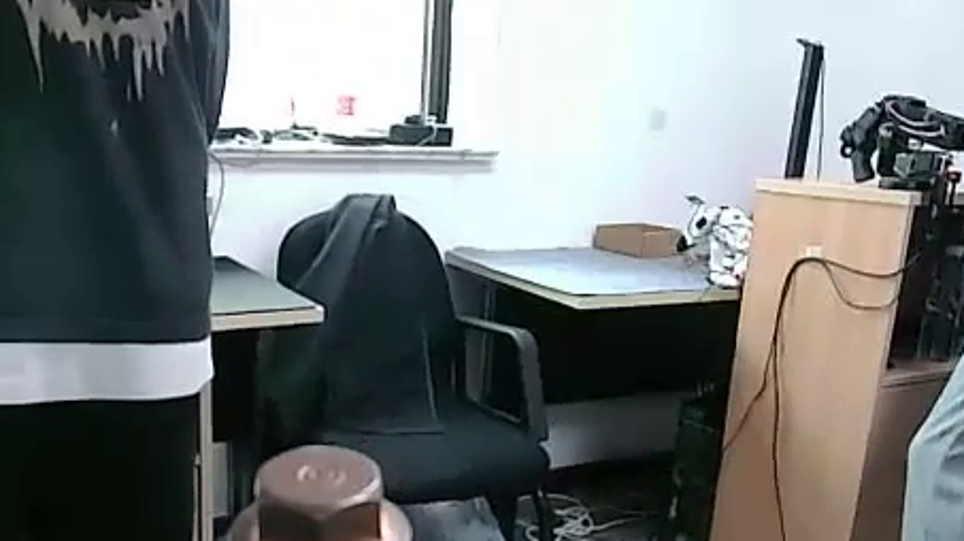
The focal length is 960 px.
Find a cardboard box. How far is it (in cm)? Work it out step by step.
Position in the image: (639, 241)
Edge pixels: (594, 240), (679, 240)
Span in the image = 679 - 594 = 85 px
Physical span: about 23.1 cm
Distance from the camera = focal length * physical span / span in the image = 960 * 23.1 / 85 = 260.9 cm
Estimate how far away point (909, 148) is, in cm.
180.5
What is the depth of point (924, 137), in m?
1.800
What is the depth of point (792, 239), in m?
2.068
